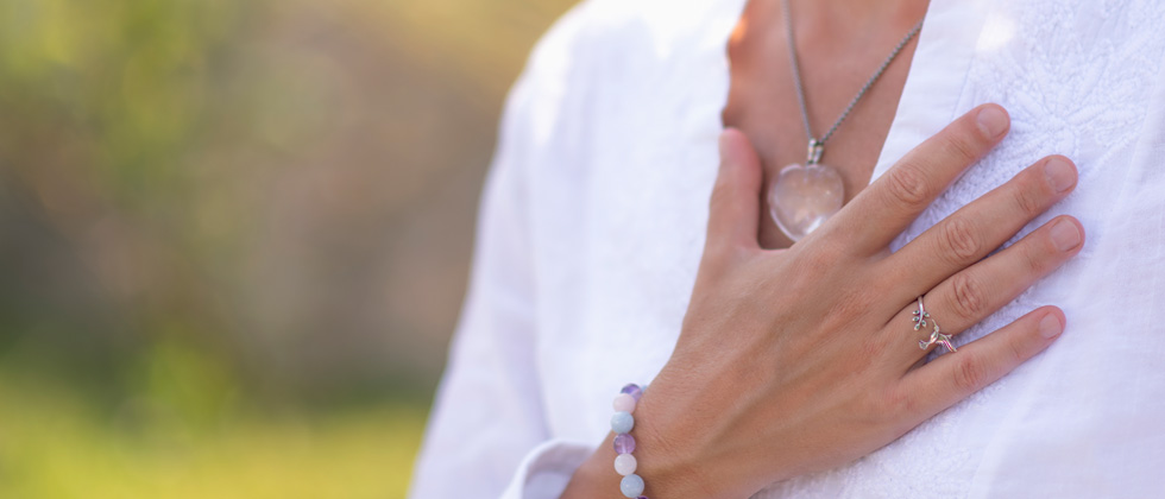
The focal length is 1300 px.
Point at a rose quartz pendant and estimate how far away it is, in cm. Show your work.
Location: (805, 197)
Opposite edges: (776, 223), (836, 169)
Size in the image = √((836 − 776)² + (223 − 169)²) = 81 px
Actual size ≈ 2.7 cm
Depth = focal length × actual size / size in the image = 1300 × 2.7 / 81 = 43.3 cm
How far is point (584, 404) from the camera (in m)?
0.475
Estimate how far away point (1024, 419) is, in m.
0.363
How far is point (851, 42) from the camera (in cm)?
45.5
